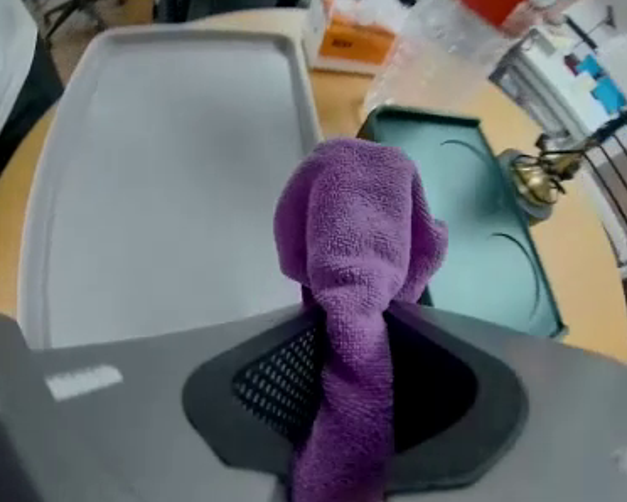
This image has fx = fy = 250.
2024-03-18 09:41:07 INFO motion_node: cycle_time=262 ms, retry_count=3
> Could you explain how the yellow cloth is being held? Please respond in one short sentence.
The cloth is purple rather than yellow, and it is held between the jaws of the gripper.
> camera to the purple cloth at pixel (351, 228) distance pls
0.098 m
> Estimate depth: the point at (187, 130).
0.218 m
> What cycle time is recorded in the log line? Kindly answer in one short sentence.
The recorded cycle time is 262 ms.
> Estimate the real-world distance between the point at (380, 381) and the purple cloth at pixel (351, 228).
0.062 m
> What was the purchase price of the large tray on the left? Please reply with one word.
Unknown
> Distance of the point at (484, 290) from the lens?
0.166 m
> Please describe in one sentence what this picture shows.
A gripper holds a bunched purple cloth above a wooden-coloured table on which a grey tray, a green tray and several other items are placed.
